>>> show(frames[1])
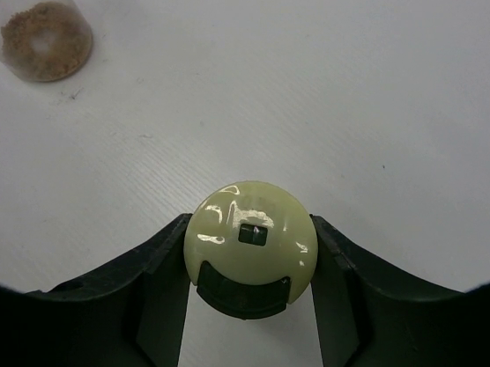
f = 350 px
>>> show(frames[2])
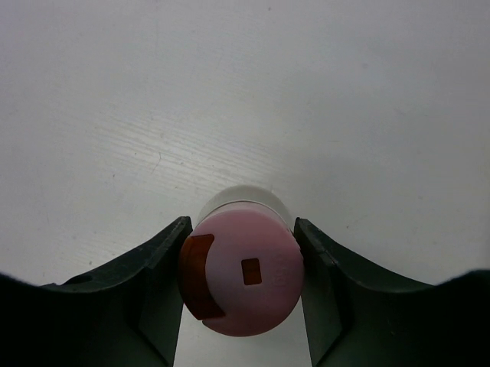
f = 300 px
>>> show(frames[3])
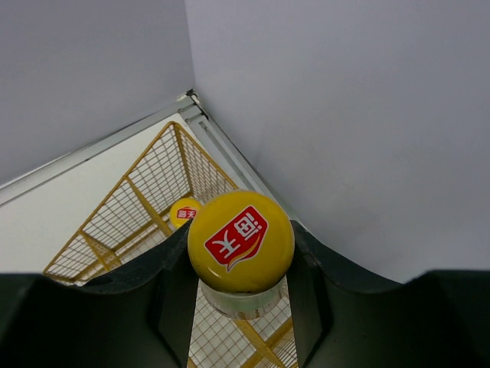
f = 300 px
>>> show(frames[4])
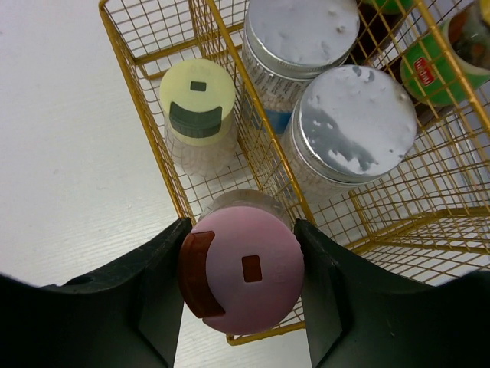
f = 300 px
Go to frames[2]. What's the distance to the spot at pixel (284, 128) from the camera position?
Close to 10.1 inches.
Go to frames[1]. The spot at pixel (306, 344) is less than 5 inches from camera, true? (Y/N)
N
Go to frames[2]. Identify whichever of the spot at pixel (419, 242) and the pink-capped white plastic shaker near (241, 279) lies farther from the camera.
The more distant is the spot at pixel (419, 242).
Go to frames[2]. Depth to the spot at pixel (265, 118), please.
Maybe 10.1 inches.
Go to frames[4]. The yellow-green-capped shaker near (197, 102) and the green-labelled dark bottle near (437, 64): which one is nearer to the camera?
The green-labelled dark bottle is nearer.
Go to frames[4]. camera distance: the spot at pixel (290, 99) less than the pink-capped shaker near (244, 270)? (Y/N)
N
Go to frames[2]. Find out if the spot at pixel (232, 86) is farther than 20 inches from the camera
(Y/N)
N
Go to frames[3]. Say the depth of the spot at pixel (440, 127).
Roughly 9.5 inches.
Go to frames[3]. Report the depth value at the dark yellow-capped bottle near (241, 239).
I'd say 3.9 inches.
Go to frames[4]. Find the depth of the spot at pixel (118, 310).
Somewhere near 2.6 inches.
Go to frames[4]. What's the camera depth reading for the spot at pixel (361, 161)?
5.4 inches.
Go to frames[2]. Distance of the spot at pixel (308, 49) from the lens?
Roughly 10.4 inches.
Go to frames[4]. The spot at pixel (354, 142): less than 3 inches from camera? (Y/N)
N
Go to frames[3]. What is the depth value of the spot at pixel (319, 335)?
It's about 3.0 inches away.
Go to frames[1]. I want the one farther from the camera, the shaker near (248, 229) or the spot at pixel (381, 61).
Probably the spot at pixel (381, 61).
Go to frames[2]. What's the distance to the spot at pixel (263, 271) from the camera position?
The depth is 4.4 inches.
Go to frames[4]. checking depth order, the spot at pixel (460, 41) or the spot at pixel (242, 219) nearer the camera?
It's the spot at pixel (242, 219).
